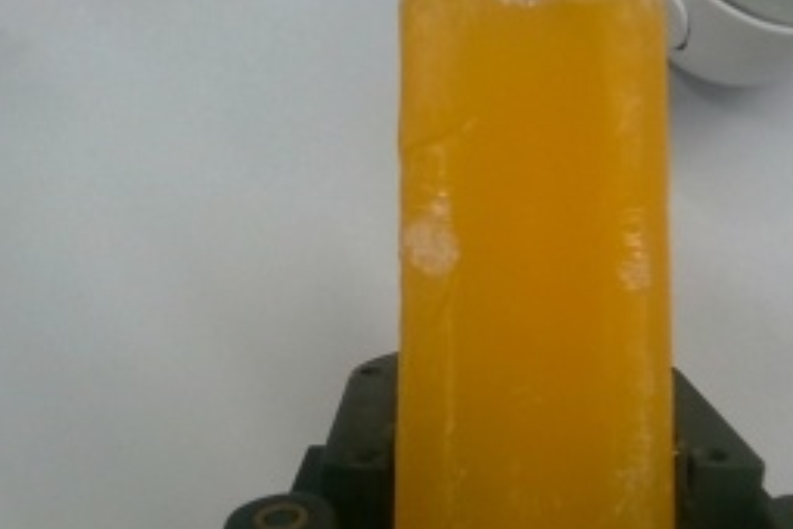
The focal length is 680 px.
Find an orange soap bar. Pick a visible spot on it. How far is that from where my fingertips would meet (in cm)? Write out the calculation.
Where the fingertips would meet: at (506, 409), depth ≈ 11.2 cm
Orange soap bar: at (533, 502), depth ≈ 6.9 cm
Ahead = object depth − fingertip depth = 6.9 − 11.2 = -4.3 cm
Right of the fingertips ≈ -0.1 cm
Down from the fingertips ≈ 0.7 cm
Total distance = √(ahead² + right² + down²) = √((-4.3)² + (-0.1)² + 0.7²) = 4.4 cm
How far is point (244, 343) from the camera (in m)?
0.217
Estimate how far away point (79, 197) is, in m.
0.228
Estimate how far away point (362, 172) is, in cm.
23.1
